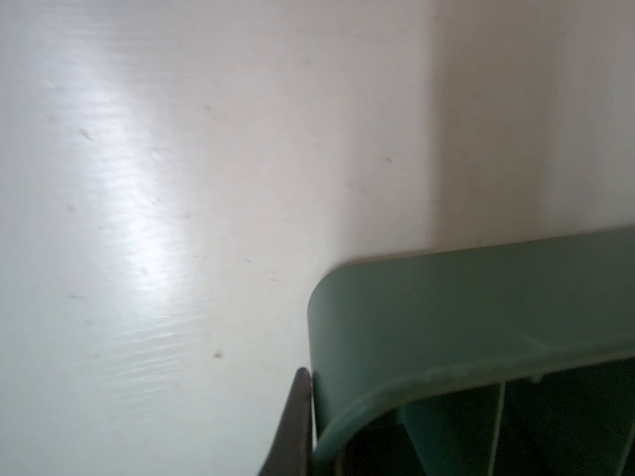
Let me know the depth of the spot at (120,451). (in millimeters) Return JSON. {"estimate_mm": 157}
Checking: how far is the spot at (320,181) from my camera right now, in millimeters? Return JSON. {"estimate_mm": 126}
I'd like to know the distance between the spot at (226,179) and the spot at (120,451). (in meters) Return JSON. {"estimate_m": 0.162}
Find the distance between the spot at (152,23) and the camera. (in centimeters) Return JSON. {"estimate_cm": 10.1}
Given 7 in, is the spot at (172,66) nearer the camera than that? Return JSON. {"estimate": true}
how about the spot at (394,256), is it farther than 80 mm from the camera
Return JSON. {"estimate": true}
